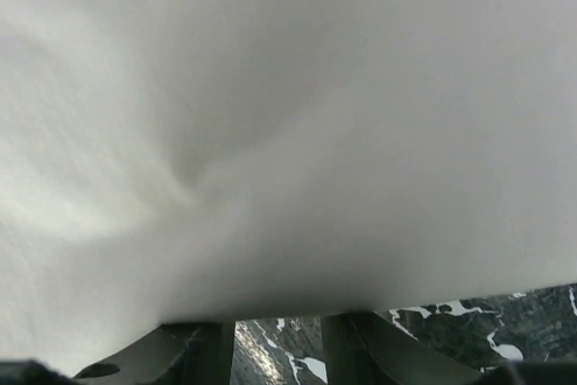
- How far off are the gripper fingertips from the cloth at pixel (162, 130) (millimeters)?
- 60 millimeters away.
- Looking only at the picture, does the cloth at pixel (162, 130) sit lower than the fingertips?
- No.
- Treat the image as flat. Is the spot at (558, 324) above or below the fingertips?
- The spot at (558, 324) appears below the fingertips in the image.
